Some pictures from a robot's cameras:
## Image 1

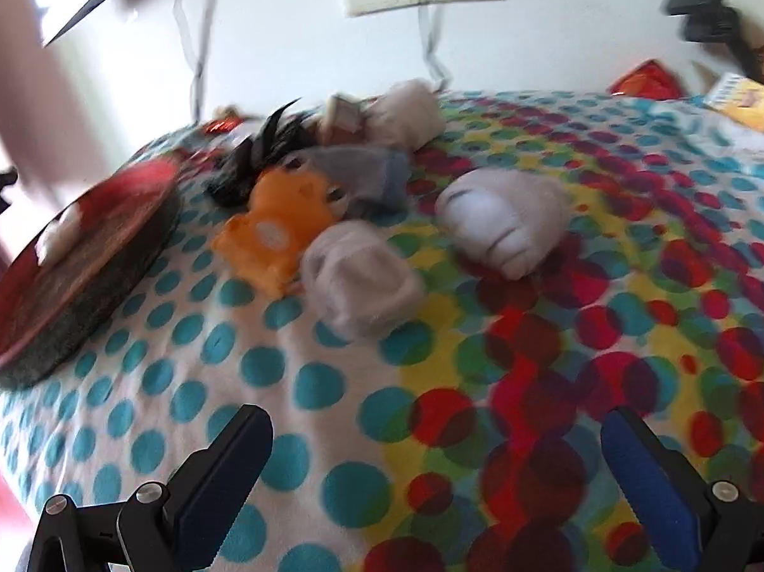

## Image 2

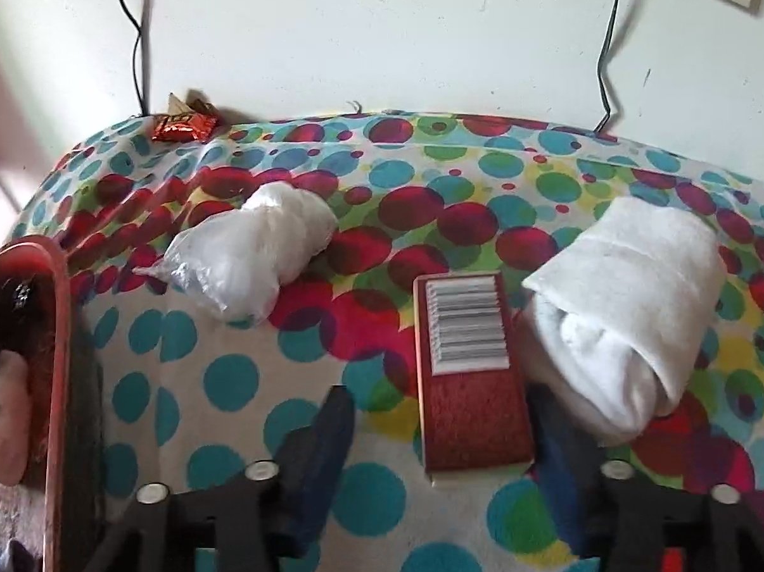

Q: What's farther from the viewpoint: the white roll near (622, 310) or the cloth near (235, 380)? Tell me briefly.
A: The cloth.
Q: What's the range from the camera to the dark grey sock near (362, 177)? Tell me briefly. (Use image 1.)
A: Looks like 23.0 cm.
